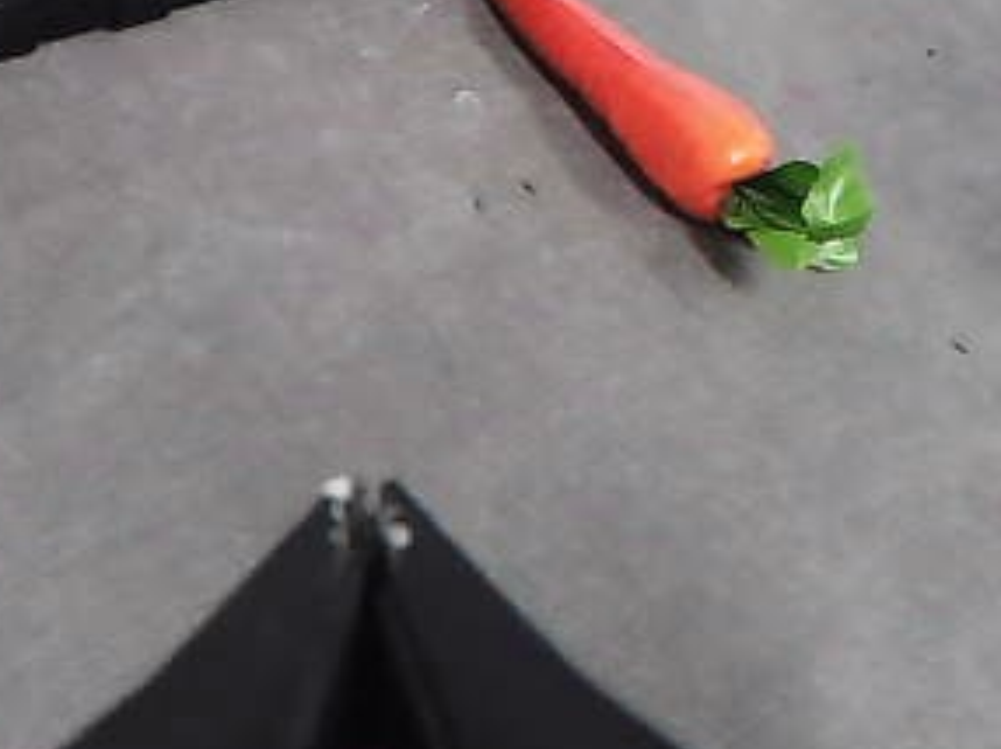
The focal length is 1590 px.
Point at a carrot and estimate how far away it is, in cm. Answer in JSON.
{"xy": [694, 134], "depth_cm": 56.0}
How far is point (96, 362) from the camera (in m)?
0.456
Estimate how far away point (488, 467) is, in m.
0.469
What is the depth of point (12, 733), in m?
0.376
